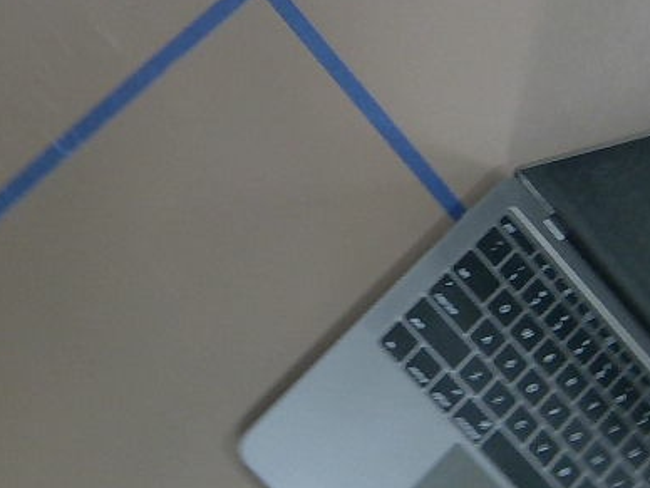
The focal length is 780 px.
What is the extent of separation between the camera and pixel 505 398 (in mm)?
437

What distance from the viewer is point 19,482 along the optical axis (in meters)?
0.388

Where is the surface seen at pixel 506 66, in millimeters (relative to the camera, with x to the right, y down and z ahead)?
(101, -99, 438)

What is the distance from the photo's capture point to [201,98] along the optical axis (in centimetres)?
40.0

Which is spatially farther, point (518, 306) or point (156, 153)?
point (518, 306)

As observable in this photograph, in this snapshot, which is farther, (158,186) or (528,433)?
(528,433)

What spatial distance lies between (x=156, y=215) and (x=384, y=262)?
0.125m

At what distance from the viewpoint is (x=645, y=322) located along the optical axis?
45.6 cm

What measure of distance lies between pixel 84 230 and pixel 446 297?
195mm

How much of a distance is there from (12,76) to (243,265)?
0.153 meters

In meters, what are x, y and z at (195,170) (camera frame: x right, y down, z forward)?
(-0.068, -0.039, 0.401)

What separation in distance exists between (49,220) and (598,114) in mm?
308

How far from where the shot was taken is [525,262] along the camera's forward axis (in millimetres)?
438

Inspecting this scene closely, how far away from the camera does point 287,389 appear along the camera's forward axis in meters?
0.418

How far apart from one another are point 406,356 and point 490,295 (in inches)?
2.23

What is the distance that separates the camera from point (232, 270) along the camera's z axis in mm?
408

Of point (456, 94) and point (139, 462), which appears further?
point (456, 94)

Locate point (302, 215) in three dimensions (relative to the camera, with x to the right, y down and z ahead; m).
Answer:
(-0.012, -0.015, 0.415)

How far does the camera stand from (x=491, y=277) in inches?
17.06

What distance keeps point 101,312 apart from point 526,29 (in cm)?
27.9

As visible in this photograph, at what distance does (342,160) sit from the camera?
41.9 cm
